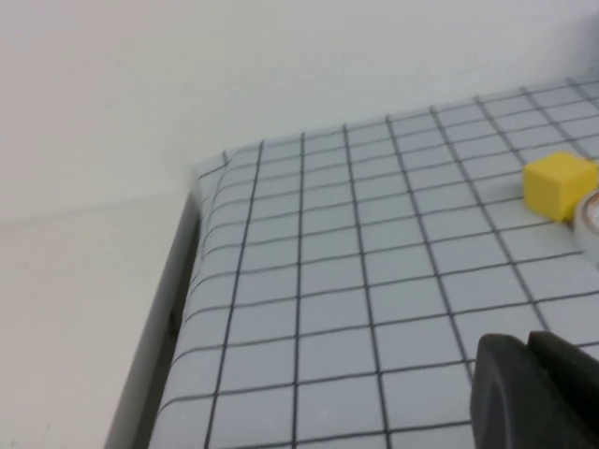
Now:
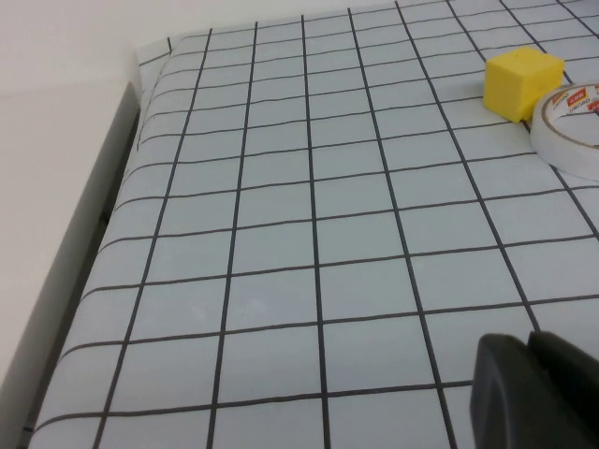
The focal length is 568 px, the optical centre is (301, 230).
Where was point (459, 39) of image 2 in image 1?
[494, 141]
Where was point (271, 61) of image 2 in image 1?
[319, 170]
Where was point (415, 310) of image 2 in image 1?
hidden
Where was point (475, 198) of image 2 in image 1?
[527, 300]
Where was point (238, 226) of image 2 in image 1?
[301, 335]
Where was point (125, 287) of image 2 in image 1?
[201, 399]
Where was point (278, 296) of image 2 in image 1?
[345, 405]
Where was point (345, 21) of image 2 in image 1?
[384, 128]
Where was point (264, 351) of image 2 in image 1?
out of view
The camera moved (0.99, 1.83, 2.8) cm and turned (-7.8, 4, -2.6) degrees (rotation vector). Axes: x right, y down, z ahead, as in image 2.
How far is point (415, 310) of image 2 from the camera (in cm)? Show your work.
Match in image 1: hidden, so can't triangulate
Estimated depth ≈ 27.2 cm
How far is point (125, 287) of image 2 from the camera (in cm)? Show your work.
Match in image 1: (201, 399)
Lens distortion: small
Corrected for the turn = (201, 399) rotated by (7.8, -4, 2.6) degrees = (157, 314)
Shift in x = 157 - 125 = 32 px
Pixels from centre = 157 - 301 = -144 px
Depth = (focal length * move right - pixels from centre * move ahead) / shift = (568 * 0.99 - (-144) * 2.8) / 32 = (562.32 - (-403.2)) / 32 = 965.52 / 32 = 30.2 cm
